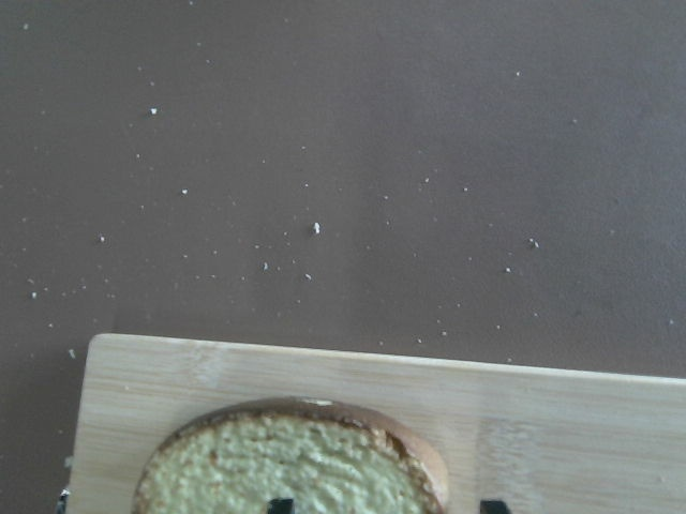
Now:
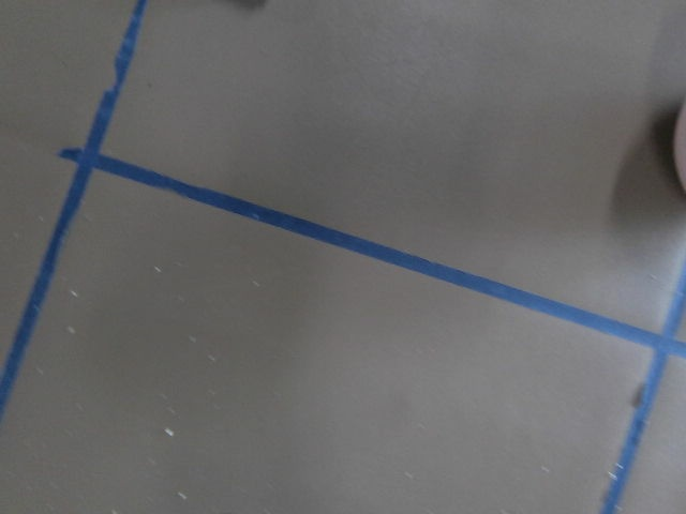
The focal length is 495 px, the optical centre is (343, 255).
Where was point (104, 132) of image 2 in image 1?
out of view
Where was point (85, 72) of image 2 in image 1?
out of view
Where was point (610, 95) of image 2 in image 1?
out of view
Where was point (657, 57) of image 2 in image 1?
out of view
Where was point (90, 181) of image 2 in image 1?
out of view
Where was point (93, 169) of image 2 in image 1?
out of view
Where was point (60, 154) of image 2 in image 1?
out of view
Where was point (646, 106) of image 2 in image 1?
out of view
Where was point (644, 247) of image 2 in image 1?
out of view
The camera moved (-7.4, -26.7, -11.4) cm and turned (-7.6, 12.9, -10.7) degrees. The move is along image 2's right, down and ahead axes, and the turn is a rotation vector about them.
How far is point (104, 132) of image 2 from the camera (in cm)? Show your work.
In image 1: out of view, so can't triangulate
Estimated depth ≈ 30.9 cm
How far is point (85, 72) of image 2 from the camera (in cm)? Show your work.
In image 1: out of view, so can't triangulate
Estimated depth ≈ 31.0 cm
